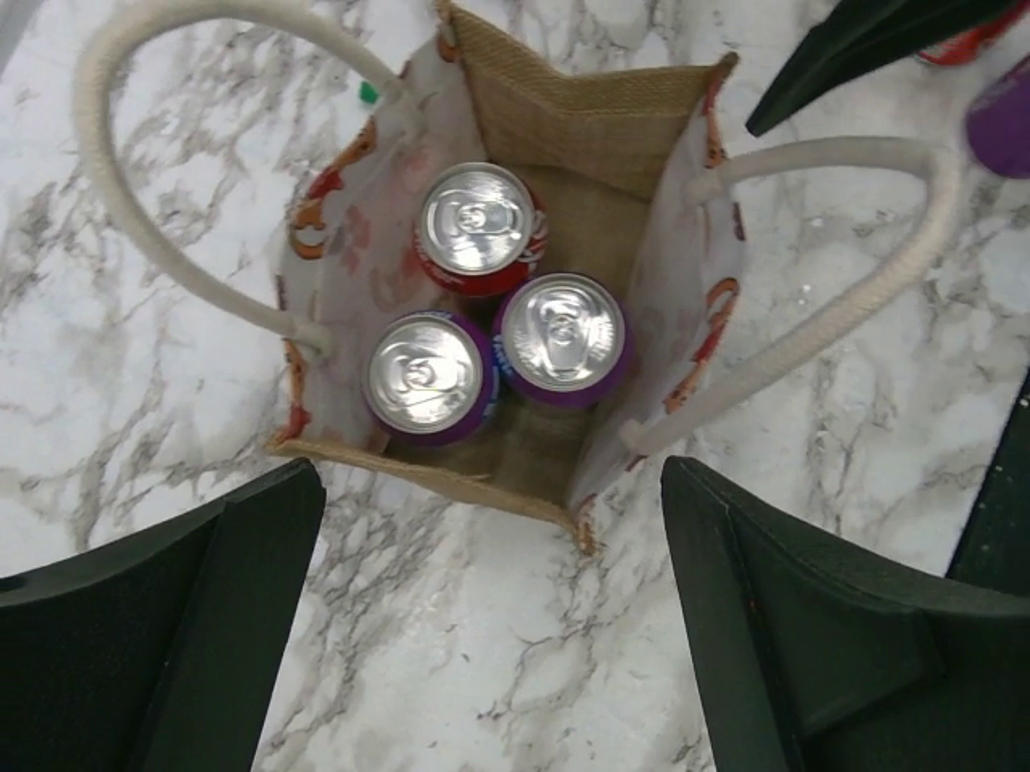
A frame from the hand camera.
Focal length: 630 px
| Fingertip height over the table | 9.7in |
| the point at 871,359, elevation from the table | 0.0in |
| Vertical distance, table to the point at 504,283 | 4.2in |
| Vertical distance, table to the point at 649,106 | 5.2in |
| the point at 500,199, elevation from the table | 4.5in |
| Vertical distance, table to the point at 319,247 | 4.8in |
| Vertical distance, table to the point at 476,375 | 4.5in |
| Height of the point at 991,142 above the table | 0.8in |
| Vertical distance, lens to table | 15.6in |
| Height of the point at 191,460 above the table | 0.0in |
